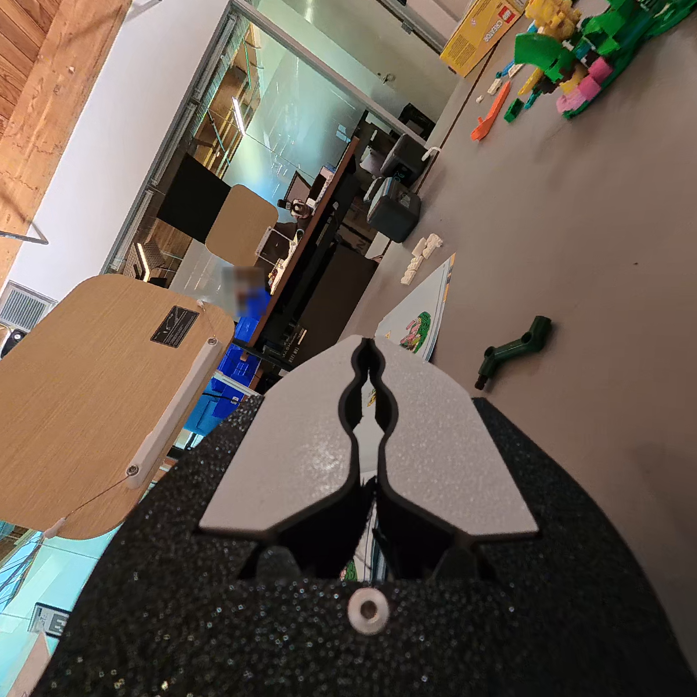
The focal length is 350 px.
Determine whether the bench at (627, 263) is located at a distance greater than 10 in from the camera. no
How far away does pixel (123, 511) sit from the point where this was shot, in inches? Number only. 15.4
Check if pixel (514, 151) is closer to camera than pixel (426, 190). yes
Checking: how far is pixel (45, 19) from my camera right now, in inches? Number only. 123.6
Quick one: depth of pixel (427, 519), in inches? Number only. 2.5
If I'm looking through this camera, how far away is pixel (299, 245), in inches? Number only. 69.3
